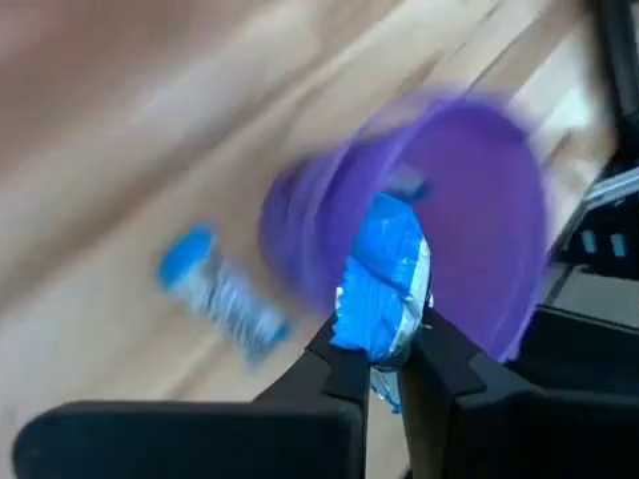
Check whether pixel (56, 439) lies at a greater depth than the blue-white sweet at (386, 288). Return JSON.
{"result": false}

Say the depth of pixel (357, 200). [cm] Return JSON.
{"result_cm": 17.5}

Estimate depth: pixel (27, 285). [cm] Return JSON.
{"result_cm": 20.5}

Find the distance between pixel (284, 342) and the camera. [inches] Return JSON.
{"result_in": 11.3}

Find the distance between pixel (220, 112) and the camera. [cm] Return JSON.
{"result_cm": 24.6}

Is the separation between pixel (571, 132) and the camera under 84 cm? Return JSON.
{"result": true}

